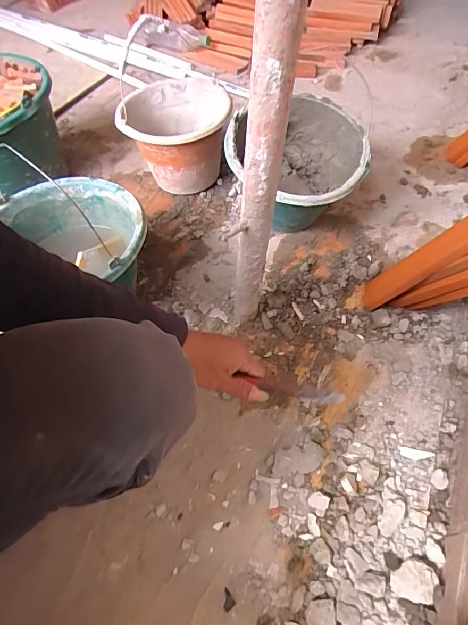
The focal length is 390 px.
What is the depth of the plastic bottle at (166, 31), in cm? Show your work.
Edges: (132, 26), (207, 46)
Real span ≈ 26.4 cm
Apparent span = √((207 − 132)² + (46 − 26)²) = 78 px
Distance = focal length × real span / apparent span = 390 × 26.4 / 78 = 132.0 cm
